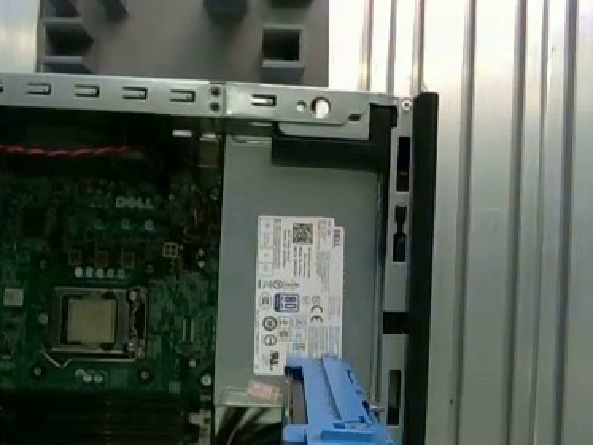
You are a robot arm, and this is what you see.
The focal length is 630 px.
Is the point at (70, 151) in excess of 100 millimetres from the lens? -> yes
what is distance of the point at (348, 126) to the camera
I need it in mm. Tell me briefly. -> The estimated depth of the point at (348, 126) from the camera is 300 millimetres.
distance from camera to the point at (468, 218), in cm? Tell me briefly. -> The point at (468, 218) sits 47.8 centimetres from the camera.
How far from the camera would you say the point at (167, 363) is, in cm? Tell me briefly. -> The estimated depth of the point at (167, 363) from the camera is 43.7 centimetres.
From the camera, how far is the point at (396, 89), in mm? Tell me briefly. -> Seen from the camera, the point at (396, 89) lies at a depth of 481 millimetres.
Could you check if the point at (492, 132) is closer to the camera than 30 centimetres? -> no
